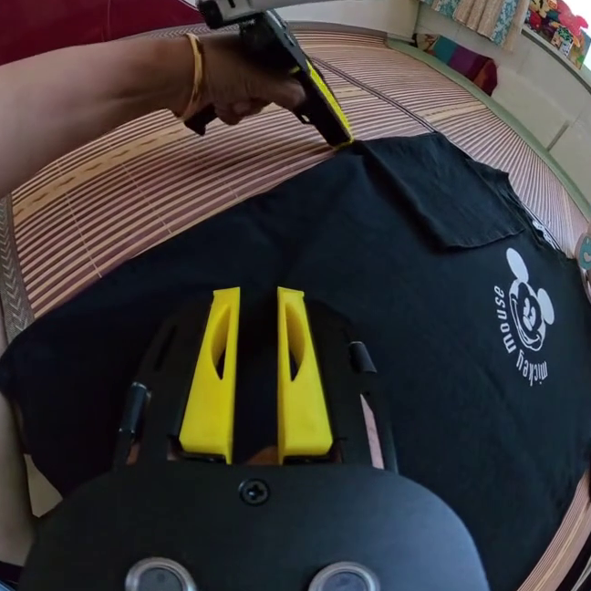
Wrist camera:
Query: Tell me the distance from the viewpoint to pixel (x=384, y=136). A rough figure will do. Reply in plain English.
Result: About 18 inches.
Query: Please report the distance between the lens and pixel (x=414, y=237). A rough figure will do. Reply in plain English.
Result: Roughly 12 inches from the viewpoint.
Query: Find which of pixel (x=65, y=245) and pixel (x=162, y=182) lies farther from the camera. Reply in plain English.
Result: Pixel (x=162, y=182).
